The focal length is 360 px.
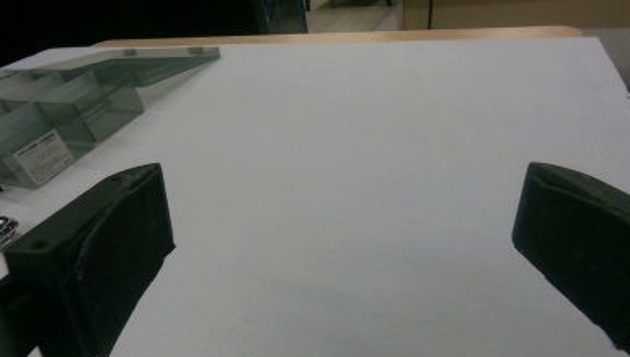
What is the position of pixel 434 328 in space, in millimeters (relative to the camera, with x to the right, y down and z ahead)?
(48, 60, 140)

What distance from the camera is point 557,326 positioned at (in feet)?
0.434

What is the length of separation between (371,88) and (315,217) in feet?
0.518

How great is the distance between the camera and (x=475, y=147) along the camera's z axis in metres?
0.221

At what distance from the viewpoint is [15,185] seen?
27.2 centimetres

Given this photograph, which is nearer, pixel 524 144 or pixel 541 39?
pixel 524 144

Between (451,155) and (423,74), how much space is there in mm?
127

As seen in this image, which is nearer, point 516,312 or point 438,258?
point 516,312

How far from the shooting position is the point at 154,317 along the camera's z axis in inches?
6.49

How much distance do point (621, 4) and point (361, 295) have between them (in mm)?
1364

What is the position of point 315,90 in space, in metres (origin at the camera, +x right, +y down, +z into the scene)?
(0.001, -0.081, 0.327)

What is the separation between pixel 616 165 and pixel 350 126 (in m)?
0.160

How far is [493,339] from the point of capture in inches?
5.21

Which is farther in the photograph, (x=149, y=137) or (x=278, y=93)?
(x=278, y=93)

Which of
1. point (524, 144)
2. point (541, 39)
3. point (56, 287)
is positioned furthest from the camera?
point (541, 39)

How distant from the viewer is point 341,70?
0.353 metres

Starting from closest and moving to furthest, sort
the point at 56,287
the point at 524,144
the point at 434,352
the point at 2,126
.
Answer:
the point at 56,287, the point at 434,352, the point at 524,144, the point at 2,126

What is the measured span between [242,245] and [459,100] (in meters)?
0.194

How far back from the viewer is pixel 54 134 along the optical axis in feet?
0.896

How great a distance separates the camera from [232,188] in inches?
9.11

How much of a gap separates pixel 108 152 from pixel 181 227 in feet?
0.464

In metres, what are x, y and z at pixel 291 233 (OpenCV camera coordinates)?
(-0.013, 0.030, 0.193)

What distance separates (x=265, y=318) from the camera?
15.5 centimetres
